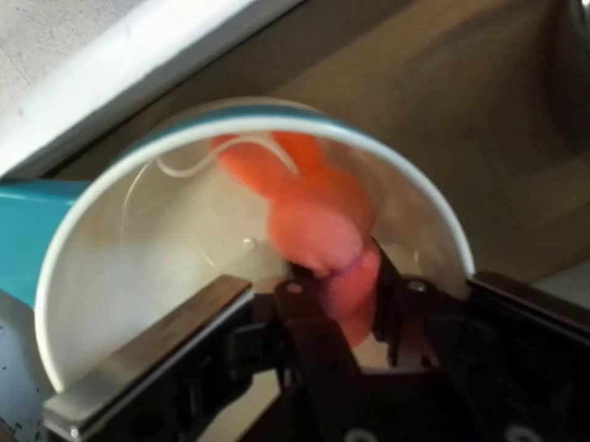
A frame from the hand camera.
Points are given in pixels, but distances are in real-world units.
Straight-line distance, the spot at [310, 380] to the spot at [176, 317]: 4.2 cm.
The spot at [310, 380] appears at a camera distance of 8.1 cm.
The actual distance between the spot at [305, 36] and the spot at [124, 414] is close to 13.3 cm.
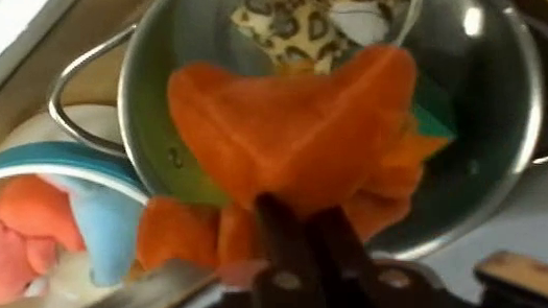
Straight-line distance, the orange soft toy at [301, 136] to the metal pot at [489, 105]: 13.0 cm.
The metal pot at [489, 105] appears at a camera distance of 26.6 cm.
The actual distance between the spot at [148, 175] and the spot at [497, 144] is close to 11.7 cm.
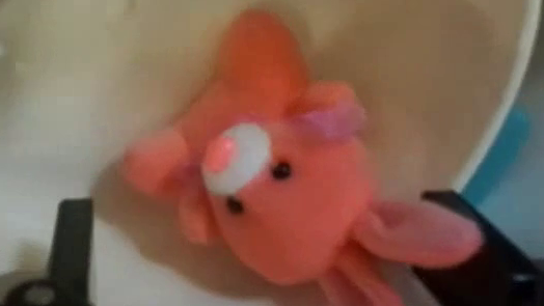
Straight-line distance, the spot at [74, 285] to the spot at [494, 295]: 6.7 cm.
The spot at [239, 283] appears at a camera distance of 18.9 cm.
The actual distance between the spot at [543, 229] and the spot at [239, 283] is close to 6.8 cm.
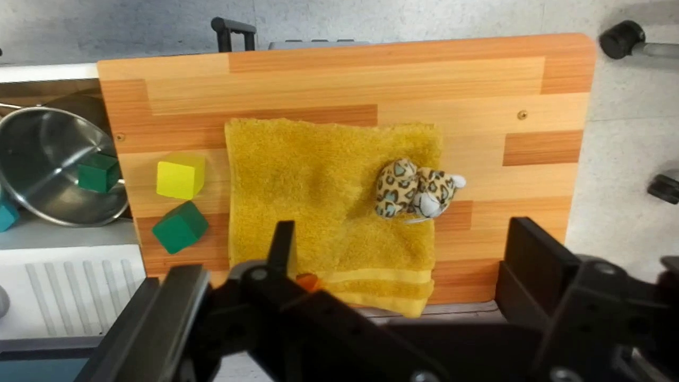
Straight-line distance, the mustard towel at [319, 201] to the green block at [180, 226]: 12.0 cm.
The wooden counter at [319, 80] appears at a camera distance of 30.9 cm.
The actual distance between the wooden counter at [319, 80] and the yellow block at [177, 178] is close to 14.1 cm.
